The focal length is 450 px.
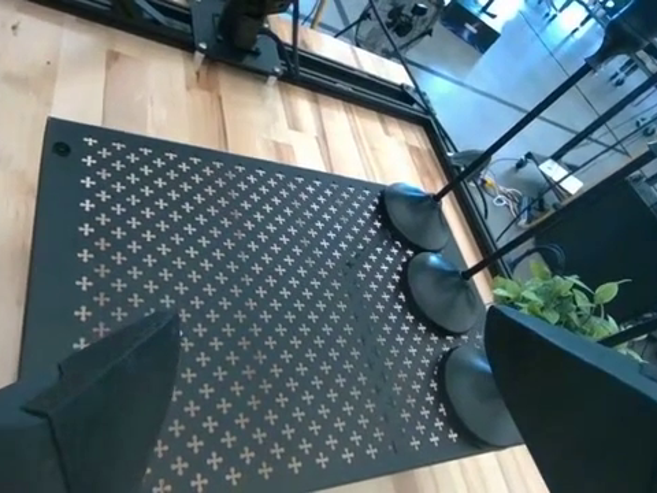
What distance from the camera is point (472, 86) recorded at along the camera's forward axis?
3.713 meters

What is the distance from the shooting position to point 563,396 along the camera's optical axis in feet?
0.270

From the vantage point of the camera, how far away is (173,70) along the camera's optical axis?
1.724 feet

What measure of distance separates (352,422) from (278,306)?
7.7 cm

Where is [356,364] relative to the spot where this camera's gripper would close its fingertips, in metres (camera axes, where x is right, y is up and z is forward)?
(0.014, -0.052, 0.160)

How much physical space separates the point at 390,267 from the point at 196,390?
174 mm

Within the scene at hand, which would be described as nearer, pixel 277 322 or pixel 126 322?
pixel 126 322

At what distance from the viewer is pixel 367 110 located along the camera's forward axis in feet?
2.387

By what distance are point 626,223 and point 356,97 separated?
7.172ft

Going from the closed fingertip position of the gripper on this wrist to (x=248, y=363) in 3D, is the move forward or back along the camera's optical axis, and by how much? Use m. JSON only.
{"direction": "forward", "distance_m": 0.122}

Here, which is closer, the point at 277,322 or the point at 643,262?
the point at 277,322

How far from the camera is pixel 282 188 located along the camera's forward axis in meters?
0.317

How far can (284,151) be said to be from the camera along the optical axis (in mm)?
556

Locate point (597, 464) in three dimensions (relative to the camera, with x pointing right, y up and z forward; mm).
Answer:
(44, -36, 75)

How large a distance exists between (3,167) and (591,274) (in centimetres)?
260.9

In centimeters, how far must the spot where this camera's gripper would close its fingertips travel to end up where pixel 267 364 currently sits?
14.0

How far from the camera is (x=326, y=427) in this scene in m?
0.236

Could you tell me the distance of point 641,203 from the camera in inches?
91.73

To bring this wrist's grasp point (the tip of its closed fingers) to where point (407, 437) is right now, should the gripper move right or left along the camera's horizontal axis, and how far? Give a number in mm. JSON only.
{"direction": "right", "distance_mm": 43}

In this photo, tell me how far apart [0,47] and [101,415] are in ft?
1.613

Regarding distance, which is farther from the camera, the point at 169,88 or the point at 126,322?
the point at 169,88

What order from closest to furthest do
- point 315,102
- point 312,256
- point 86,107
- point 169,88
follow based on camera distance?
1. point 312,256
2. point 86,107
3. point 169,88
4. point 315,102

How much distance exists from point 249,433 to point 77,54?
44.9cm

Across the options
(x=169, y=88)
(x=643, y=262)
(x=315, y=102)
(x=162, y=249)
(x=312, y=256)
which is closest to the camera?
(x=162, y=249)

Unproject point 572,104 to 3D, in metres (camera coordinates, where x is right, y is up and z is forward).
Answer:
(2.413, 1.403, 4.535)

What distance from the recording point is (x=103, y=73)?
46.1cm

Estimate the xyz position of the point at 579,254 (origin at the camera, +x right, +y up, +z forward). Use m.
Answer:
(1.366, -0.042, 2.497)
